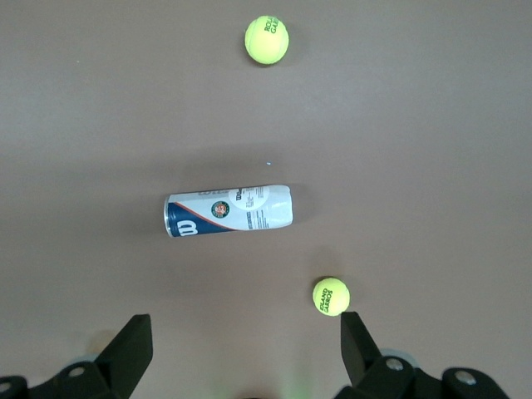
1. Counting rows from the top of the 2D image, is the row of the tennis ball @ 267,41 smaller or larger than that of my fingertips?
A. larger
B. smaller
B. smaller
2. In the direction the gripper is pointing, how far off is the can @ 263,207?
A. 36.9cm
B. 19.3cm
A. 36.9cm
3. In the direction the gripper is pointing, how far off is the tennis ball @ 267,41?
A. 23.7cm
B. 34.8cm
B. 34.8cm
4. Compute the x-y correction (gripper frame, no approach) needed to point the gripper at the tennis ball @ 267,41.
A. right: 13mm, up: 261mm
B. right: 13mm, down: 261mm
A. right: 13mm, up: 261mm
